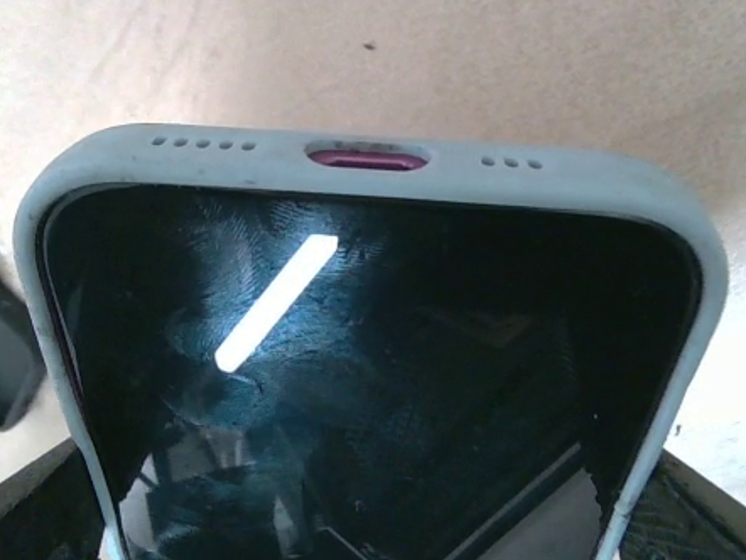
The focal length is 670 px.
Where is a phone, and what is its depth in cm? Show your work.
Pixel: (373, 378)
Edge pixels: (56, 388), (682, 395)
Apparent size = √((682 - 56)² + (395 - 388)²) = 626 px
Real size ≈ 7.6 cm
Distance = focal length × real size / apparent size = 670 × 7.6 / 626 = 8.1 cm
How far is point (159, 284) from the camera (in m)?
0.077
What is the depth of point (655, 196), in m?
0.068
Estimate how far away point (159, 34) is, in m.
0.141
